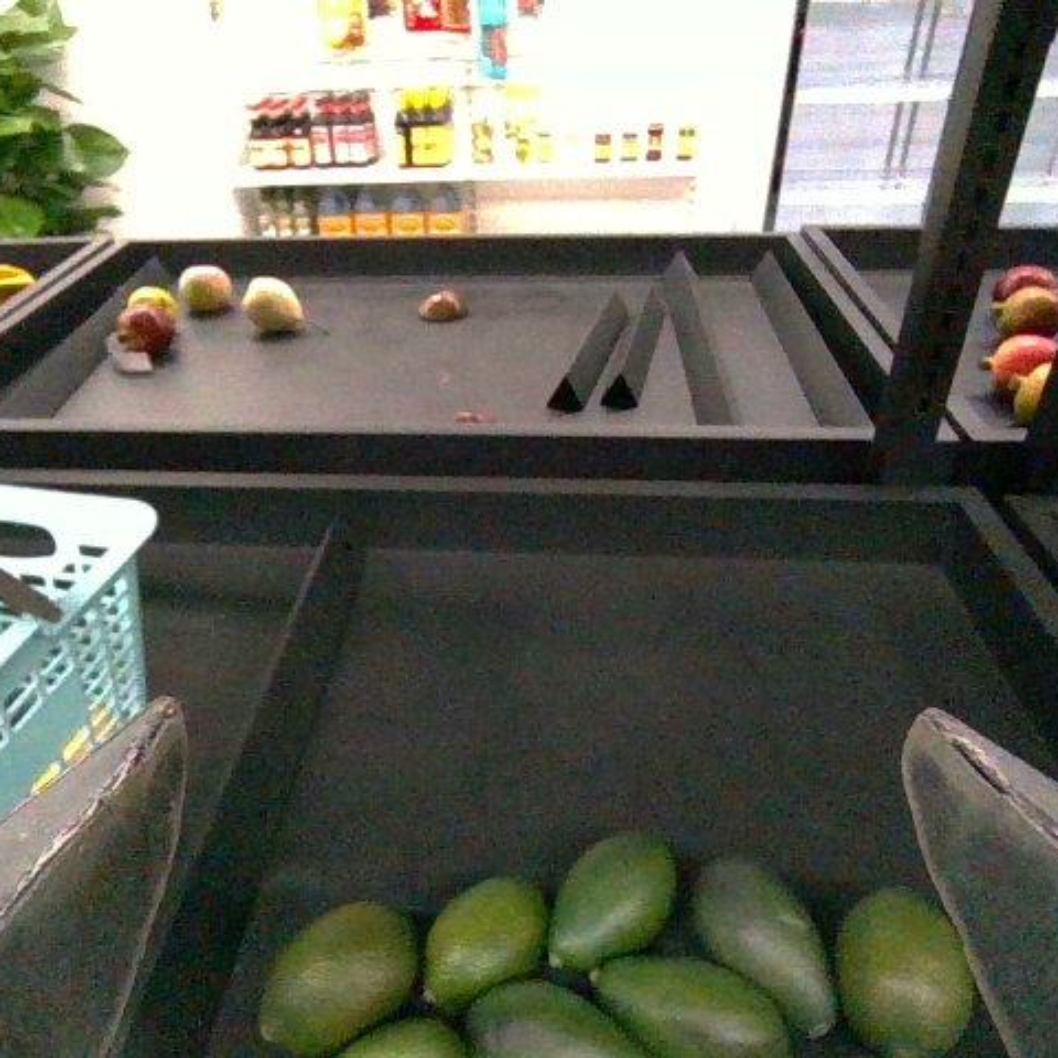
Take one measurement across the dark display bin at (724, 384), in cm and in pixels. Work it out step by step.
Real span ≈ 113.4 cm
Edge pixels: (16, 358), (867, 358)
Span in the image = 867 − 16 = 851 px
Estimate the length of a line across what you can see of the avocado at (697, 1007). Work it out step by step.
Real span ≈ 8.7 cm
Edge pixels: (602, 1007), (774, 1007)
Span in the image = 774 − 602 = 172 px
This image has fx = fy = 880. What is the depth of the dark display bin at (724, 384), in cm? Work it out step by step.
Depth = focal length × real span / span in the image = 880 × 113.4 / 851 = 117.3 cm
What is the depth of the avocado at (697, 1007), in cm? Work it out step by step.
Depth = focal length × real span / span in the image = 880 × 8.7 / 172 = 44.5 cm
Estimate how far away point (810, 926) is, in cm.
47.4
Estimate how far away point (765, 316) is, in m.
1.345
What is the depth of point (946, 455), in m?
0.841
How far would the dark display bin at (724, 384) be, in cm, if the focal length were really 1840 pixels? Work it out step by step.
Depth = focal length × real span / span in the image = 1840 × 113.4 / 851 = 245.2 cm
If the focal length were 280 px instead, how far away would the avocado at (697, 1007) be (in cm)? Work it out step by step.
Depth = focal length × real span / span in the image = 280 × 8.7 / 172 = 14.2 cm
